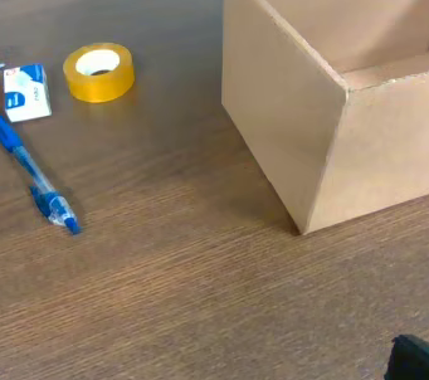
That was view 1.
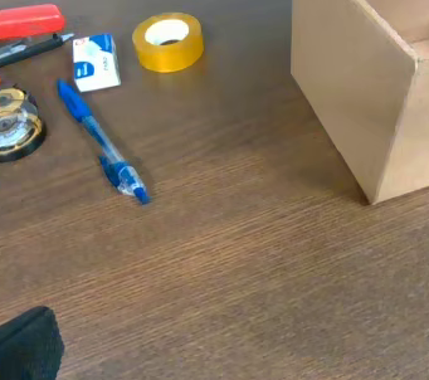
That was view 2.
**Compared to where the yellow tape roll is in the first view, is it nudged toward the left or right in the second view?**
Right

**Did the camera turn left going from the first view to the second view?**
Yes

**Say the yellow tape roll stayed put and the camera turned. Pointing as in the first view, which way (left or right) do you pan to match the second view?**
Left

